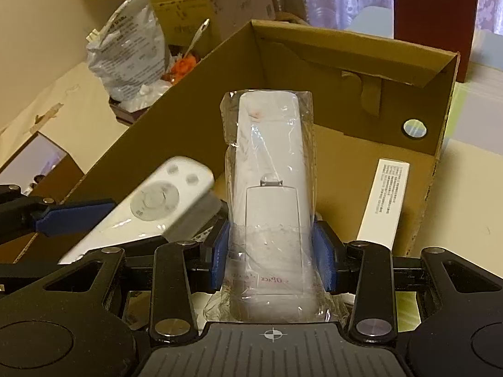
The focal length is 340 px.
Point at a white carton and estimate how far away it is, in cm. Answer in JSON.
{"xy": [386, 201], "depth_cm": 23.4}
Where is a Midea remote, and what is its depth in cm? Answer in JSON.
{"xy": [154, 205], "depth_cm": 19.3}
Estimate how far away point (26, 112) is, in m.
1.162
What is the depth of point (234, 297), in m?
0.121
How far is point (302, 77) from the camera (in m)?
0.357
